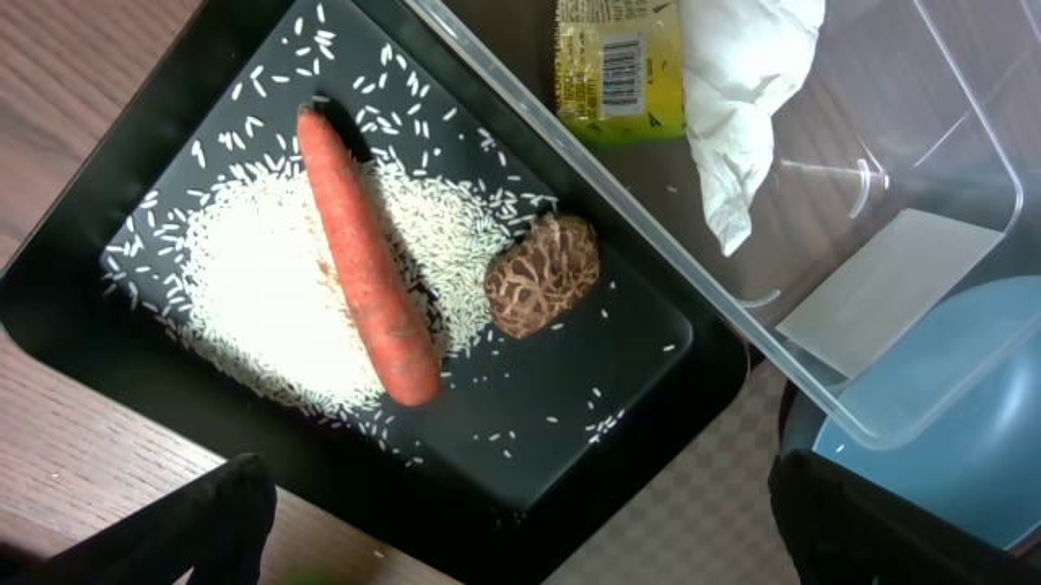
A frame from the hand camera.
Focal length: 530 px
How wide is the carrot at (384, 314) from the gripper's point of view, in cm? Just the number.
2.3
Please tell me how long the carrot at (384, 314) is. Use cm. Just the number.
13.3
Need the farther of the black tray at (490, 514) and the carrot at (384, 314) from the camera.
black tray
